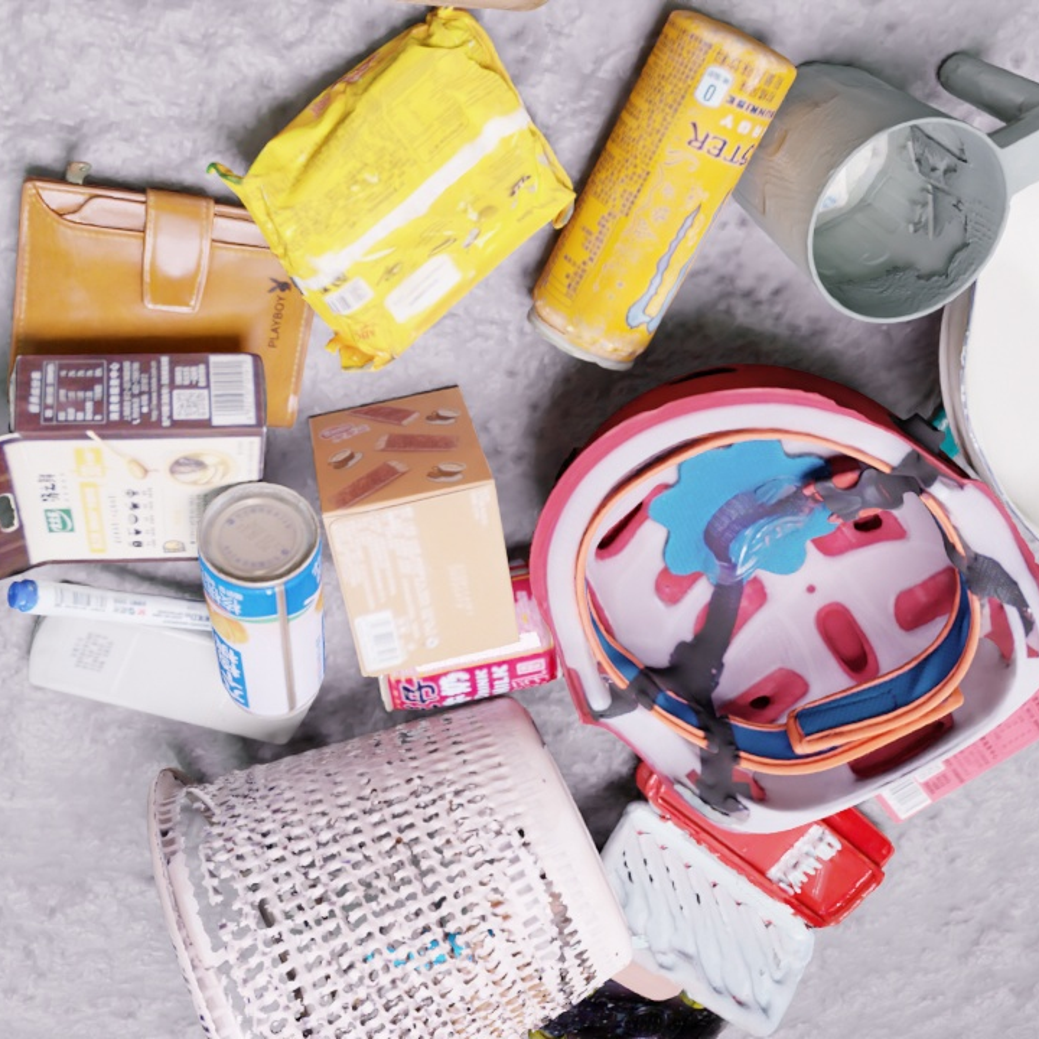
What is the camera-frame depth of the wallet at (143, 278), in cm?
58.4
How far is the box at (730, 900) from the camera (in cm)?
80.1
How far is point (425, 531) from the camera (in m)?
0.589
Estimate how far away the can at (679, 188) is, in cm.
57.4
